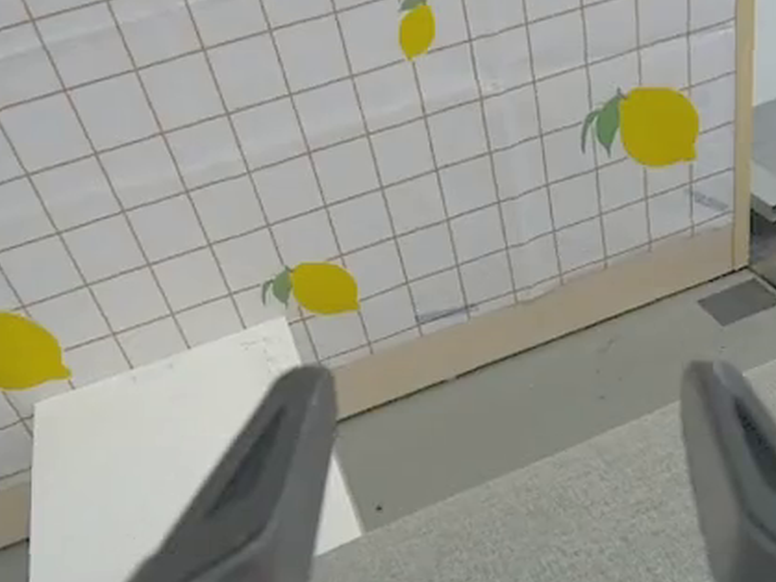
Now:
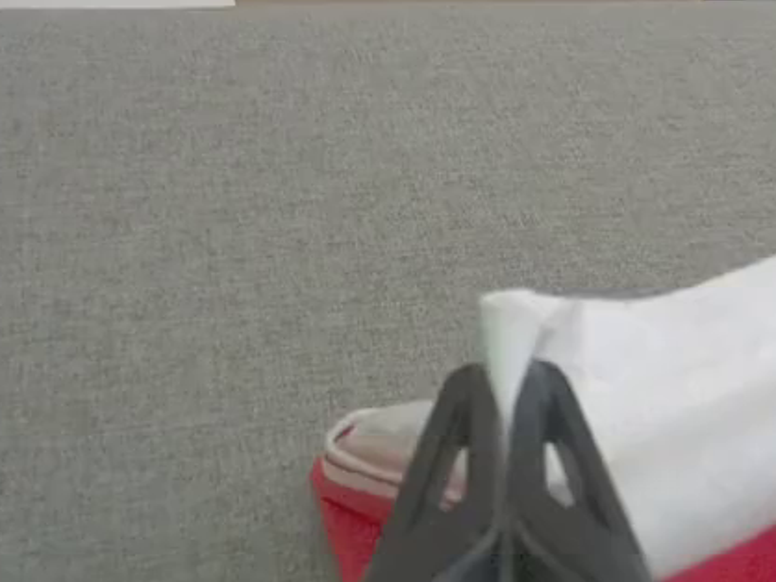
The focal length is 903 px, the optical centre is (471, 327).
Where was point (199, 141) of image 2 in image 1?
out of view
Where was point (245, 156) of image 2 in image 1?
out of view
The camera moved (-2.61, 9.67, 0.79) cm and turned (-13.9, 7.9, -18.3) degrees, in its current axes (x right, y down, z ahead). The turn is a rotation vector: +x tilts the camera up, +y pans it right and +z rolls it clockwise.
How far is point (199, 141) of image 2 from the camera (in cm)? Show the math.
Match in image 1: out of view, so can't triangulate
Depth ~ 25.3 cm
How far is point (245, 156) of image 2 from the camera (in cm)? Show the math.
Match in image 1: out of view, so can't triangulate
Depth ~ 25.1 cm
